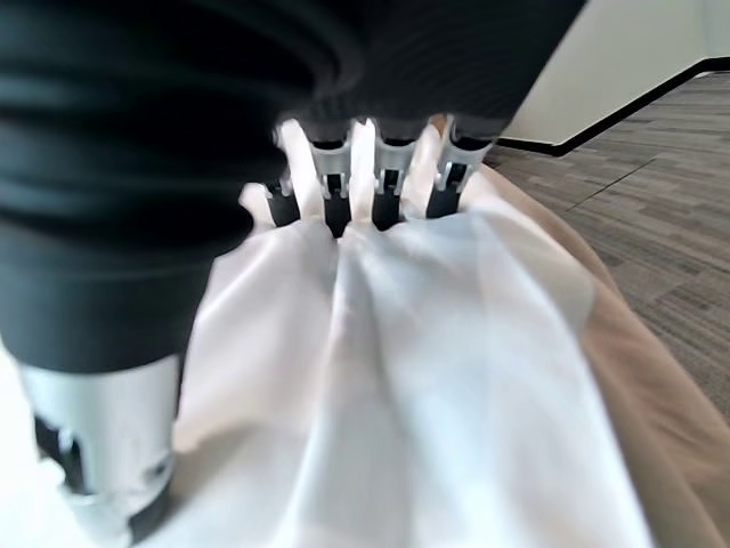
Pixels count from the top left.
Camera-to-spot at pixel x=387, y=110 range?
1. 3.2 in
2. 2.1 in
1

What depth does the camera see the spot at pixel x=593, y=362 at?
1. 6.8 in
2. 1.6 in
3. 2.6 in
4. 4.2 in
4

Which of these two is further from the camera: the spot at pixel x=499, y=496, the spot at pixel x=614, y=214?
1. the spot at pixel x=614, y=214
2. the spot at pixel x=499, y=496
1

The spot at pixel x=388, y=113 or the spot at pixel x=376, y=270: which one is farther away from the camera?
1. the spot at pixel x=388, y=113
2. the spot at pixel x=376, y=270
2

What's the distance to the spot at pixel x=365, y=392 from the camera position?
1. 1.0 in
2. 3.9 in
3. 2.0 in
2

Estimate, in the real 3D scene, the distance from the spot at pixel x=365, y=392 to the spot at pixel x=499, y=496.
1. 0.5 in
2. 0.8 in
3. 1.5 in
4. 1.1 in
3

